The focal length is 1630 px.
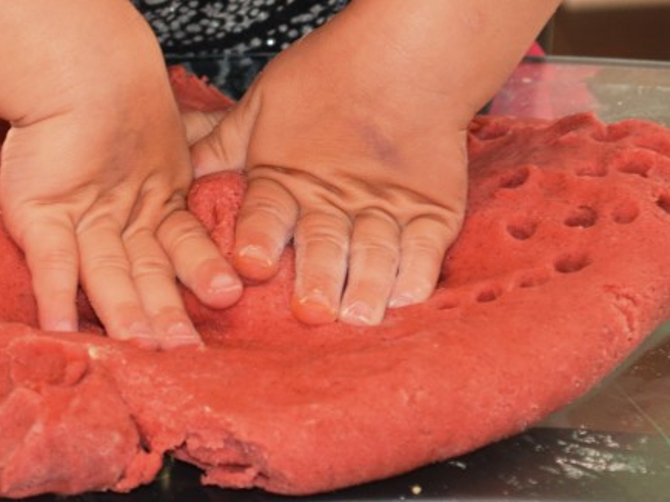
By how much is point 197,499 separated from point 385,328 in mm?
105

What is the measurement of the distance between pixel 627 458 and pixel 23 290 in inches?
8.9

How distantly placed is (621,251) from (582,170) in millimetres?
63

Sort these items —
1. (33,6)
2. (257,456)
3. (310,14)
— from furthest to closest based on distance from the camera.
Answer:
(310,14) → (33,6) → (257,456)

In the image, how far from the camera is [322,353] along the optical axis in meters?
0.57

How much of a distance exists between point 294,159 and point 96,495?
0.65 feet

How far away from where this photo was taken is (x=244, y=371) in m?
0.55

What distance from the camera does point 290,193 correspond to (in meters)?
0.66

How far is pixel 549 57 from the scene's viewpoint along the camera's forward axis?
88 cm

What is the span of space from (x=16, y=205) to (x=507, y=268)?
0.19 m

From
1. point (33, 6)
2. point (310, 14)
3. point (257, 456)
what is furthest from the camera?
point (310, 14)

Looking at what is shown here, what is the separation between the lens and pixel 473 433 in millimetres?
545

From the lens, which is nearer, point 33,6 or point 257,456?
point 257,456

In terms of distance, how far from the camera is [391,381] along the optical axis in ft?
1.77

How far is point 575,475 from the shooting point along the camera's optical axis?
0.55 meters

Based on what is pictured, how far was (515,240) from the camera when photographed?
65 centimetres

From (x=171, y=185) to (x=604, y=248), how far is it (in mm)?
172

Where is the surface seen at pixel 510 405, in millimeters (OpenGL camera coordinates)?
(58, -51, -550)

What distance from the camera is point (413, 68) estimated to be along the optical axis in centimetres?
68

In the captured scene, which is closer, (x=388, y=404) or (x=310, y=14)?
(x=388, y=404)

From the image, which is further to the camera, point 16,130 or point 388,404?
point 16,130

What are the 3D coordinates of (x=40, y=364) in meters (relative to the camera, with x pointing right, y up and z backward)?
(-0.10, -0.04, -0.53)

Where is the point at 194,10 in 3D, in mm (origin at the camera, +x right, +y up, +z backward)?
(-76, 130, -876)
